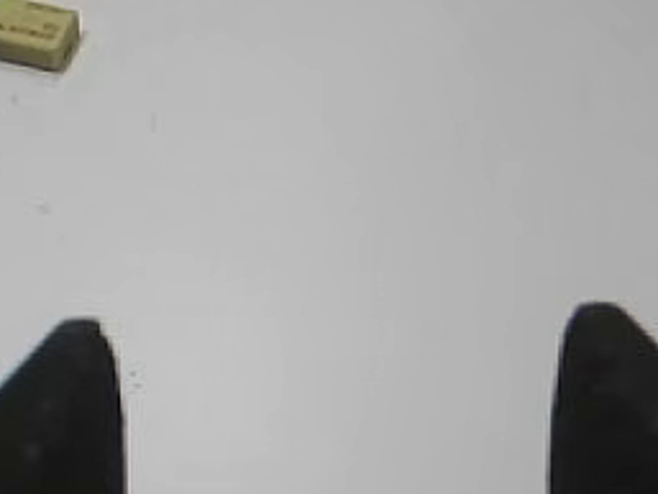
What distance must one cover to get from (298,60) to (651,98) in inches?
5.03

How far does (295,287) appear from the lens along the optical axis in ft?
1.30

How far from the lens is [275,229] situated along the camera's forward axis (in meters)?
0.41

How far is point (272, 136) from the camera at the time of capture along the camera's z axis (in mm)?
429

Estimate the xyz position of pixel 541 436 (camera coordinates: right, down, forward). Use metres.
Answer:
(0.062, 0.055, 0.371)

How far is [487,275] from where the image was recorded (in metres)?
0.40

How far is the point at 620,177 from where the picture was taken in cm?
42.5

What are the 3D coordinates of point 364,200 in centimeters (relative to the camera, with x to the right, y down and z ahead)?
(1.2, -1.5, 41.6)

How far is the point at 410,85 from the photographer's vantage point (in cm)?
44.5

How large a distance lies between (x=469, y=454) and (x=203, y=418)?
0.255 ft

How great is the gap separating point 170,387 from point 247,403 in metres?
0.02

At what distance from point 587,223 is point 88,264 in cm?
16.2

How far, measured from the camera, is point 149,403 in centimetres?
37.4

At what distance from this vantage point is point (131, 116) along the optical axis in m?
0.43

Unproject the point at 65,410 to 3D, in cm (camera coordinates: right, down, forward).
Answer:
(-2.1, 1.3, 10.0)

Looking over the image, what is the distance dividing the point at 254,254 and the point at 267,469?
2.86 inches

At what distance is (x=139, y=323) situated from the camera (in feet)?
1.27

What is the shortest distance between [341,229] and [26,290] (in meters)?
0.10
